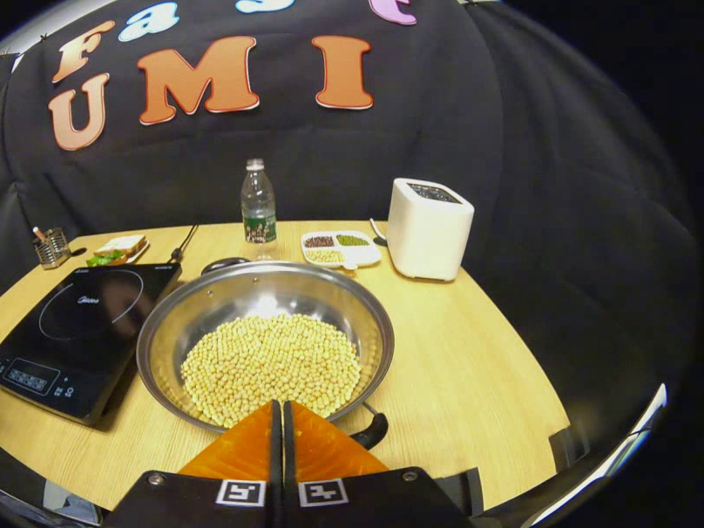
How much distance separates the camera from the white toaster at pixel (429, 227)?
It's 448 mm away.
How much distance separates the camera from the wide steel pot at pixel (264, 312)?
It's 345 mm away.
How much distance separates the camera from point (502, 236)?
It's 802 mm away.
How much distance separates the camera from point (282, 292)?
It's 354 mm away.
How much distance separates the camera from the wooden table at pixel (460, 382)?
It's 289 mm away.
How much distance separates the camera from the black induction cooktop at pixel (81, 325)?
It's 222 mm away.
